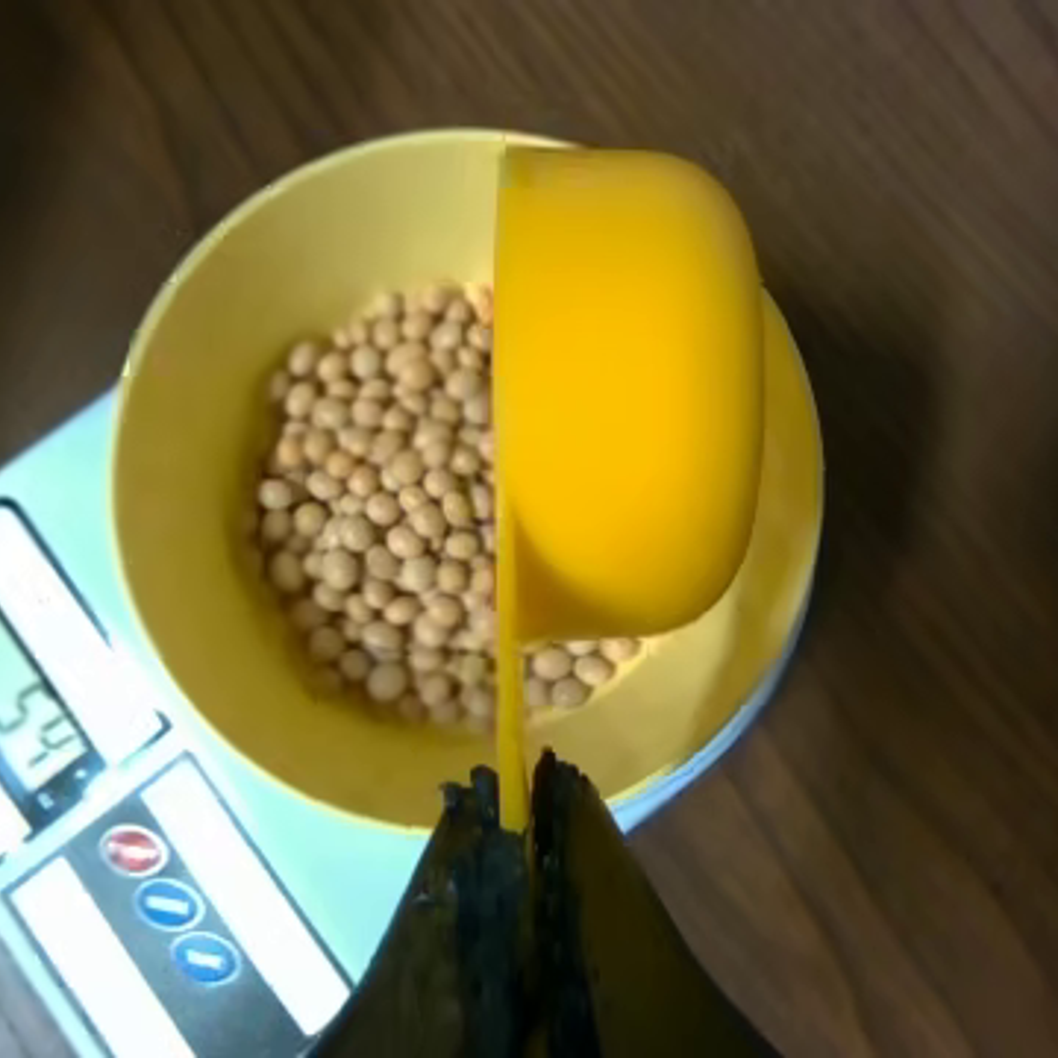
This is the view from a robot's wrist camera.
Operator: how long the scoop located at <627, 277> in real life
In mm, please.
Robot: I'd say 54 millimeters.
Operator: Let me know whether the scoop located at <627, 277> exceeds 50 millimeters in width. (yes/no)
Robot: no
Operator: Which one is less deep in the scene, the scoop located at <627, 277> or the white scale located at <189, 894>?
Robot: The closer one is the scoop.
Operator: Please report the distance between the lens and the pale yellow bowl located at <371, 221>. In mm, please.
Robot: Maybe 178 millimeters.
